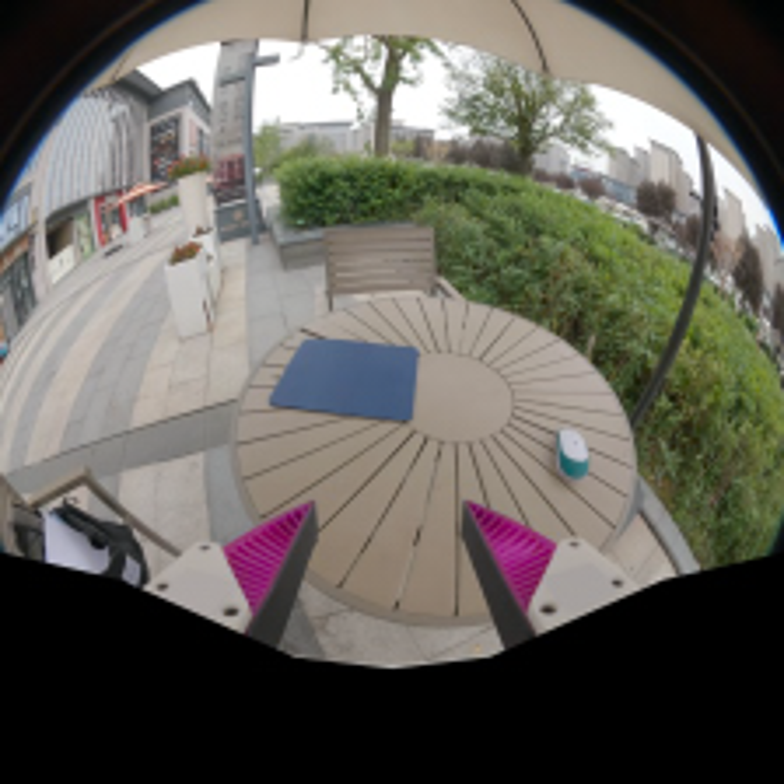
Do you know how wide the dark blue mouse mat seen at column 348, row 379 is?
Just about 0.26 m.
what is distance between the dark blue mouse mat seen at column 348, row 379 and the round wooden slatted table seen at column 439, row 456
Approximately 0.23 m.
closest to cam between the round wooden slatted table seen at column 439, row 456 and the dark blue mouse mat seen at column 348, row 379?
Closer: the round wooden slatted table
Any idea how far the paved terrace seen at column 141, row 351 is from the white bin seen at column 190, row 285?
It's about 0.73 m.
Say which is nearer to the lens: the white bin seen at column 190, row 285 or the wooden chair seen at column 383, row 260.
The wooden chair is closer.
